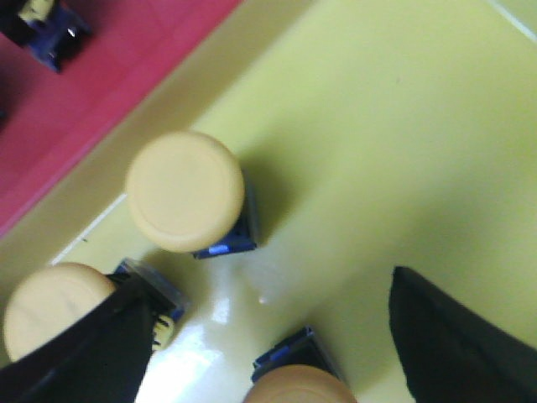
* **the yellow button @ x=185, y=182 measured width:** 3.7 cm
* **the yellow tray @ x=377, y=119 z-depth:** 20.1 cm
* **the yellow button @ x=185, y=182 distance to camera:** 12.9 cm
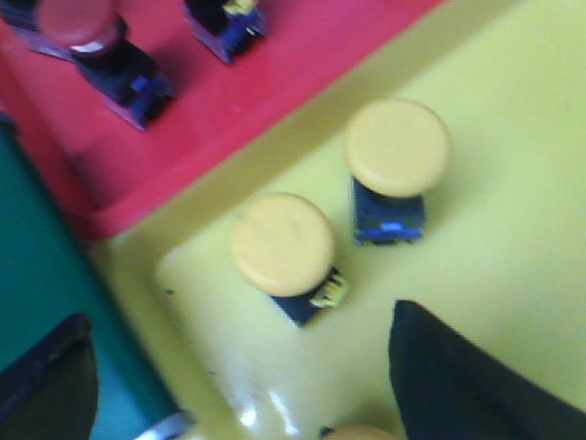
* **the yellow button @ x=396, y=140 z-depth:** 19.5 cm
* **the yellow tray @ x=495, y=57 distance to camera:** 28.1 cm
